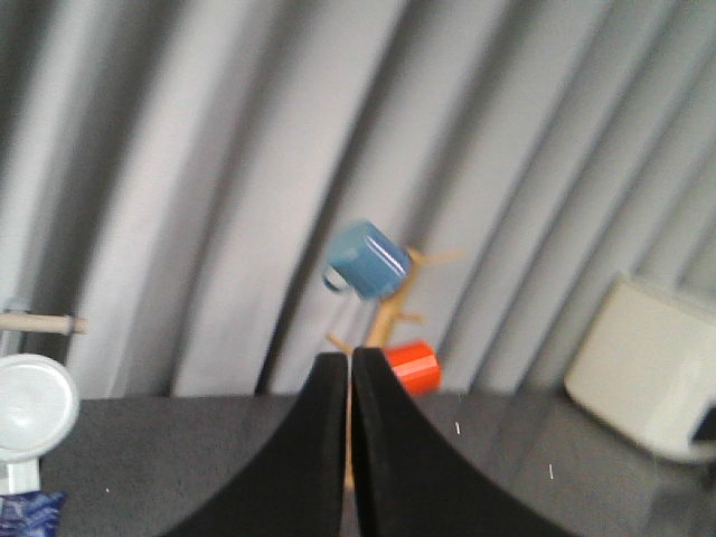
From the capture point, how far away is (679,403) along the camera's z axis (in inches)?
34.29

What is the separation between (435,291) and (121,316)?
421 millimetres

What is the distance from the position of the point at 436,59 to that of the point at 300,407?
630mm

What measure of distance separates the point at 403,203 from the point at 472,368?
0.34 meters

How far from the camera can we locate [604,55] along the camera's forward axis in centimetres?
75.4

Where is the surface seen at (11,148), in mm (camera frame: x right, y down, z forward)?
(-323, -89, 515)

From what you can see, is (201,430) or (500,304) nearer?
(201,430)

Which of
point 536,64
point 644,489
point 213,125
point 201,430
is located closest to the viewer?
point 213,125

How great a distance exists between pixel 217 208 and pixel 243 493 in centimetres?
57.2

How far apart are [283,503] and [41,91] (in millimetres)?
548

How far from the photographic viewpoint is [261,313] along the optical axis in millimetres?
698

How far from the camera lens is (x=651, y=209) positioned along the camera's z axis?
90.5 cm

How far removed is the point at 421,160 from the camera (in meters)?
0.70

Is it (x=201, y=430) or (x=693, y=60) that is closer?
(x=201, y=430)

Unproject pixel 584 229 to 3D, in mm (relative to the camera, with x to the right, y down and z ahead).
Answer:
(358, -22, 874)

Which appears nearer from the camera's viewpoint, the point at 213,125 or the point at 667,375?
the point at 213,125

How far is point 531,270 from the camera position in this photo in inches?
34.16

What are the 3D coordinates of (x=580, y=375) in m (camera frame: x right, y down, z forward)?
(0.394, 0.234, 0.983)

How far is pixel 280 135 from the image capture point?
0.62 m

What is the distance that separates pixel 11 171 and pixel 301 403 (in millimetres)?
541

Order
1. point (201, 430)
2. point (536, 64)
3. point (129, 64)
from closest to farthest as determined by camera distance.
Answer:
1. point (129, 64)
2. point (201, 430)
3. point (536, 64)

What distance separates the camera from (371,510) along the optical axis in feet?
0.22

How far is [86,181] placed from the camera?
549 mm
